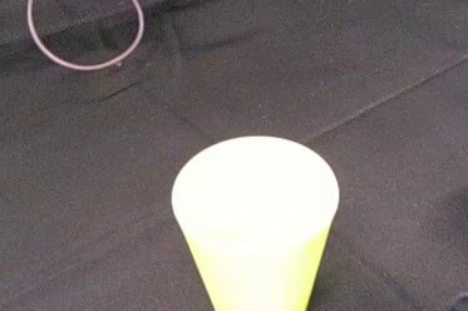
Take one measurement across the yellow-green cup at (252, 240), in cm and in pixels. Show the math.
Real size ≈ 5.8 cm
Endpoints: (195, 264), (338, 205)
Size in pixels = √((338 − 195)² + (264 − 205)²) = 155 px
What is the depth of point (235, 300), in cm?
19.9
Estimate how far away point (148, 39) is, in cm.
46.2
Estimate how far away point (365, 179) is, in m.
0.307
